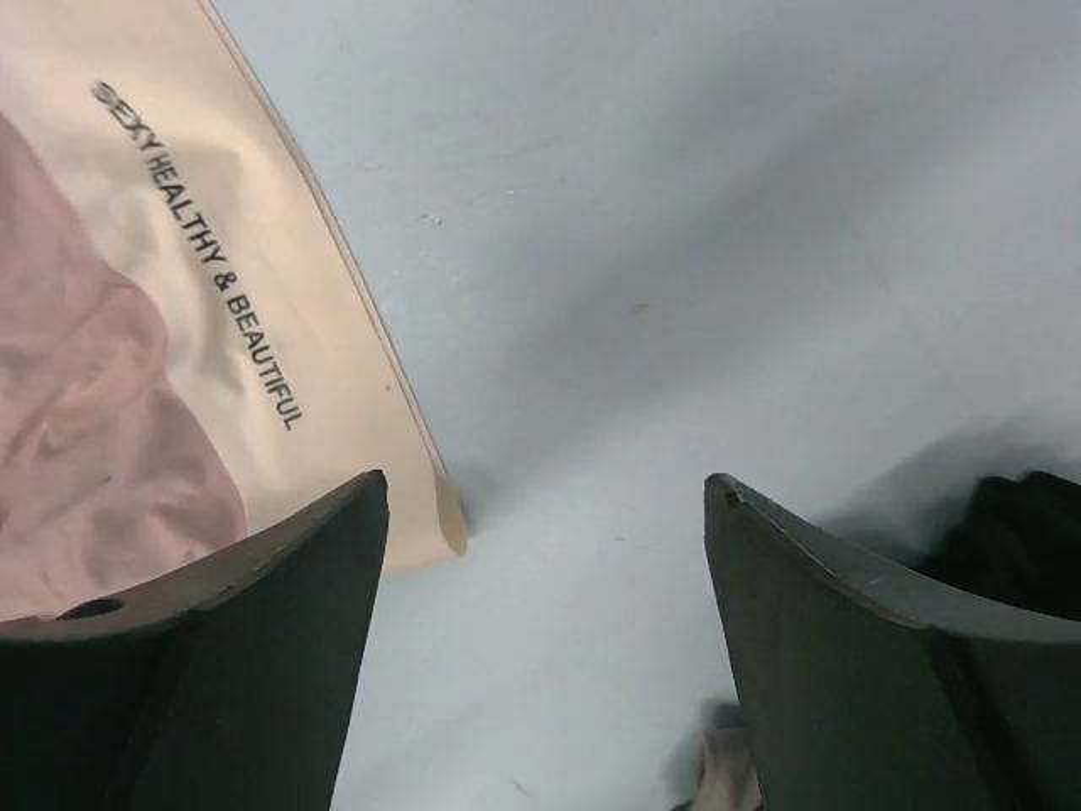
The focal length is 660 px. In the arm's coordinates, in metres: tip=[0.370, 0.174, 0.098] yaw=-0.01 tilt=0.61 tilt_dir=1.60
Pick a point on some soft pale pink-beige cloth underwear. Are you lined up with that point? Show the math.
Soft pale pink-beige cloth underwear: at (119, 490)
Spot straight below the gripper: (554, 391)
Offset right in the picture ~ -0.152 m
Offset up in the picture ~ -0.031 m
Picture right, in the arm's axes = (cos(yaw), sin(yaw)) = (cos(-0.01), sin(-0.01)) = (1.000, -0.010)
Picture up, in the arm's axes = (-sin(yaw), cos(yaw)) = (0.010, 1.000)
Move = offset right * picture right + offset up * picture up = -0.152 * (1.000, -0.010) + (-0.031) * (0.010, 1.000) = (-0.152, -0.029) m
Goal = tip + move = (0.370, 0.174) + (-0.152, -0.029) = (0.218, 0.145) m
Distance to move = sqrt((-0.152)**2 + (-0.029)**2) = 0.155 m
Lined up (within 0.02 m)? 0.155 >= 0.02, so no
